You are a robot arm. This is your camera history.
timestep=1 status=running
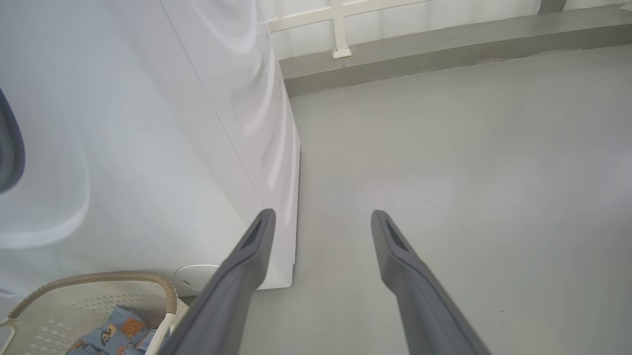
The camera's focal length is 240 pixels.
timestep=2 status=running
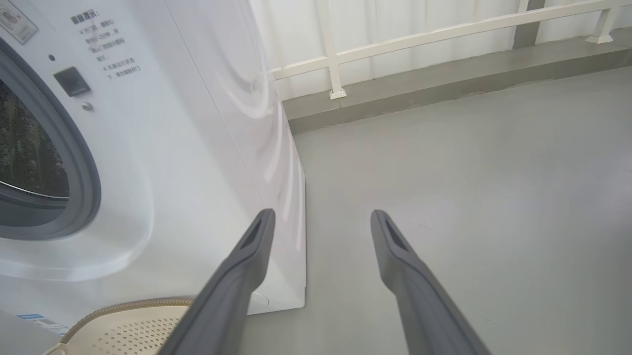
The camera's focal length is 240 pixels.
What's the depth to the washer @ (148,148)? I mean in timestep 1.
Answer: 19.4 cm
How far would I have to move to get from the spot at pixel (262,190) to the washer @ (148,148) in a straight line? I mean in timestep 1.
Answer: 15.0 cm
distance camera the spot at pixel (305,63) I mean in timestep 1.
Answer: 100.2 cm
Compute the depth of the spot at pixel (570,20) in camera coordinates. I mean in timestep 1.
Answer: 85.8 cm
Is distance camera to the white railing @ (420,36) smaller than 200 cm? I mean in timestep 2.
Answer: Yes
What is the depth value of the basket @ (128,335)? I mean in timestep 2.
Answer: 45.8 cm
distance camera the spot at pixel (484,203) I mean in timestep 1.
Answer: 48.4 cm
